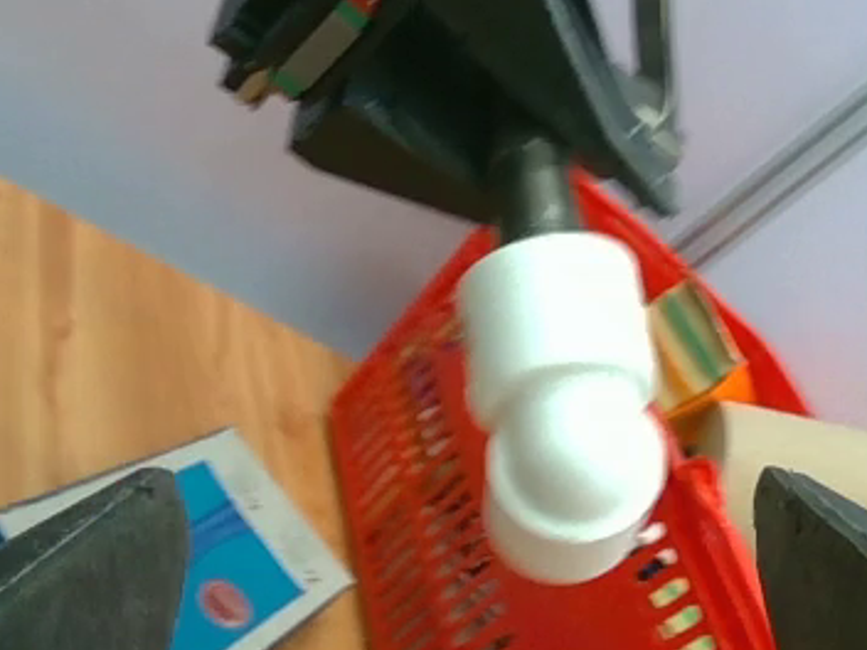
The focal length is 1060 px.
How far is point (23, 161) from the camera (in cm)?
69.1
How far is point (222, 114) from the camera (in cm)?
71.3
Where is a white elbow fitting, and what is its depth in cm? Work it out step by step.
Position in the image: (552, 294)
Edge pixels: (544, 234), (586, 579)
Size in pixels = √((586 - 544)² + (579 - 234)²) = 348 px
Real size ≈ 6.8 cm
Distance = focal length · real size / size in pixels = 1060 · 6.8 / 348 = 20.7 cm
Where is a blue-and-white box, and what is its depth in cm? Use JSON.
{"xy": [269, 572], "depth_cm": 54.6}
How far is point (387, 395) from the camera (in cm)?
69.0
